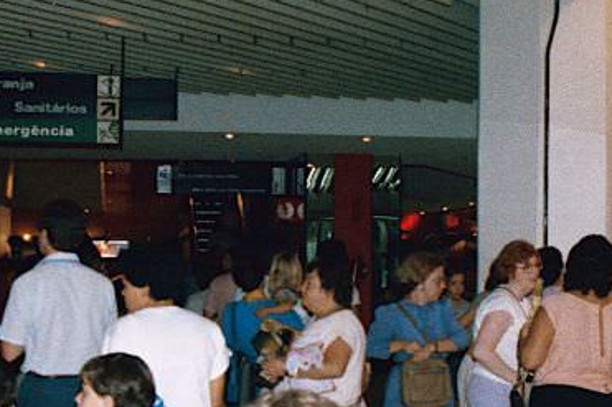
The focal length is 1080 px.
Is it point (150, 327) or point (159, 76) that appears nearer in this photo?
point (150, 327)

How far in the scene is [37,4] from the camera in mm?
8213

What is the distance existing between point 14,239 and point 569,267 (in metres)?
5.88

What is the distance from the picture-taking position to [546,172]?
7.72 metres

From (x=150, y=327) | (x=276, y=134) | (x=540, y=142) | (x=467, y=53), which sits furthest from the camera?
(x=276, y=134)

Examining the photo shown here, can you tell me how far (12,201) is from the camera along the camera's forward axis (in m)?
24.1

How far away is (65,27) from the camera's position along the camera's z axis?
8922 millimetres

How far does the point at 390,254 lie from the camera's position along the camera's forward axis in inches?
657

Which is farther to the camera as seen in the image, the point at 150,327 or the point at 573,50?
the point at 573,50

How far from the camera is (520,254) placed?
5.84 meters

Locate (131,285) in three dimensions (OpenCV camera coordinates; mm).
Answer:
(-680, 322, 4185)

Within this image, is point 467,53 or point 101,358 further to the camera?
point 467,53

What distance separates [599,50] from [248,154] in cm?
796

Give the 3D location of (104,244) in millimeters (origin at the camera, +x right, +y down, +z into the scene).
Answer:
(-4063, 839, 21775)

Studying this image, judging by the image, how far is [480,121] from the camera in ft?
26.3

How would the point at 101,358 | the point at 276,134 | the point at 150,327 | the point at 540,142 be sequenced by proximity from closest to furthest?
the point at 101,358, the point at 150,327, the point at 540,142, the point at 276,134

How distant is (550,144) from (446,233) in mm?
15932

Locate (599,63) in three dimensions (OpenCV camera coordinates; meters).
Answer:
(2.11, -1.00, 7.83)

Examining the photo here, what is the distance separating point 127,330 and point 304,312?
215cm

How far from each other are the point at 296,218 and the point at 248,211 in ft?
3.12

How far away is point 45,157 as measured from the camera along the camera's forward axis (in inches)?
621

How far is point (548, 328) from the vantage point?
5064mm

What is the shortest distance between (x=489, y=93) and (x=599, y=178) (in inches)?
39.7
